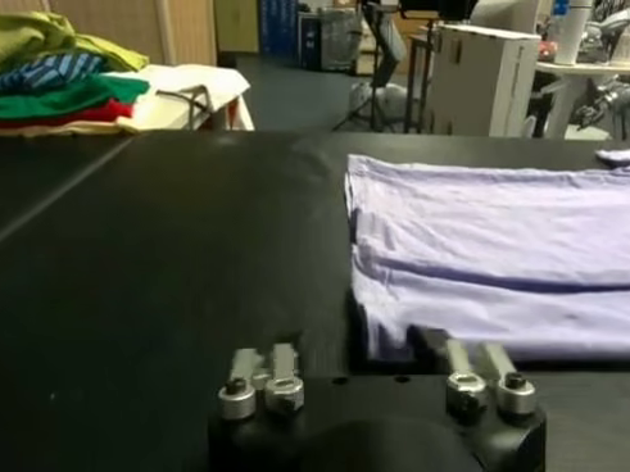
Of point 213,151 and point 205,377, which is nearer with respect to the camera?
point 205,377

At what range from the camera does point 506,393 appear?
0.149m

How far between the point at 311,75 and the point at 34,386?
565.1 centimetres

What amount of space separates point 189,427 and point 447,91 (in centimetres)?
167.4

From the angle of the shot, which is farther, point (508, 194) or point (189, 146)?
point (189, 146)

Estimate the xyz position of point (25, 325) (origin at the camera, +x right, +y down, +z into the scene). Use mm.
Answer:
(-172, 53, 262)

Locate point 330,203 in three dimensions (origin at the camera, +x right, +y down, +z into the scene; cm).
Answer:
(1.5, -3.1, 40.4)

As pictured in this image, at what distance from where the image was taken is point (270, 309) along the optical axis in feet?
0.888

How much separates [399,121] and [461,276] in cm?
349.9

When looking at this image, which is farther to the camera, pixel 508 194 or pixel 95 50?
pixel 95 50

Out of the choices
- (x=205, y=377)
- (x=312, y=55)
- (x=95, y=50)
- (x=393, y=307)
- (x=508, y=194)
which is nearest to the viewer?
(x=205, y=377)

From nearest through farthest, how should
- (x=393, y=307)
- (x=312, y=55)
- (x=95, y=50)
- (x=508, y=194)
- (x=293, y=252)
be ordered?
(x=393, y=307), (x=293, y=252), (x=508, y=194), (x=95, y=50), (x=312, y=55)

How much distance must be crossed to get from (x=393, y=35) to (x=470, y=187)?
3.242 metres

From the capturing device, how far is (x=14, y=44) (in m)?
0.597

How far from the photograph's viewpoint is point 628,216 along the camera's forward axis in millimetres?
374

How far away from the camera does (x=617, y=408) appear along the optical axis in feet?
0.643

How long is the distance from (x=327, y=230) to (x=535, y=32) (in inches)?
87.73

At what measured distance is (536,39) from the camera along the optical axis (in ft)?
3.759

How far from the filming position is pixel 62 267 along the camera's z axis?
315 mm

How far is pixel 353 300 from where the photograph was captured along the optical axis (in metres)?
0.277

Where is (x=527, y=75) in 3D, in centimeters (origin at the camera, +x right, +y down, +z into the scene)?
(62.6, -47.3, 118.9)

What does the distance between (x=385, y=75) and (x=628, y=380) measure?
11.729 feet

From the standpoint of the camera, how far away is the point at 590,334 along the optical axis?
0.761 feet
